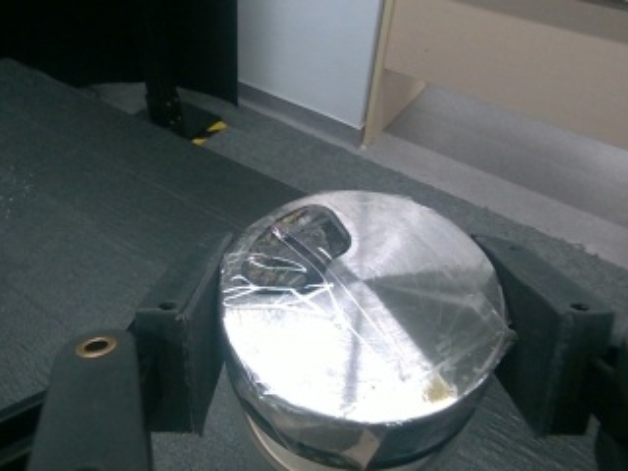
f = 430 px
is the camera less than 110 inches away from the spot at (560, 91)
Yes

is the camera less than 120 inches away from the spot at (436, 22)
Yes

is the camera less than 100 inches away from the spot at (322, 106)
Yes

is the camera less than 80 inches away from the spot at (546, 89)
Yes

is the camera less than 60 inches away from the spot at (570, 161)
No

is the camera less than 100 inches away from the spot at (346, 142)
Yes

